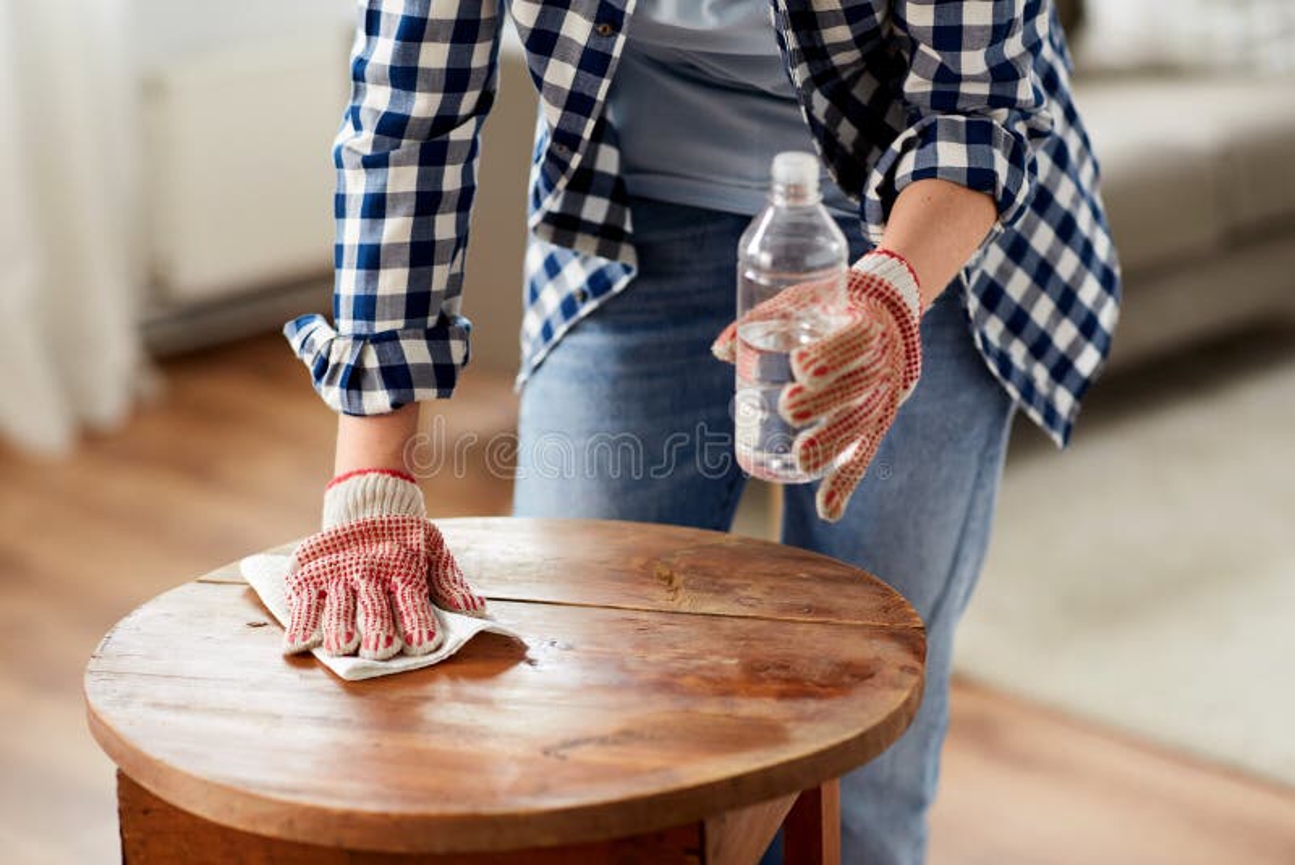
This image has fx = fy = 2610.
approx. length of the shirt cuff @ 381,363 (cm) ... 11.5
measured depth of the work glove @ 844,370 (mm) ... 1634
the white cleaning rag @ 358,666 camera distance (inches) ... 66.2
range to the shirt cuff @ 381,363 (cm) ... 181.6
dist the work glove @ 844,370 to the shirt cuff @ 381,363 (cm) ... 35.8
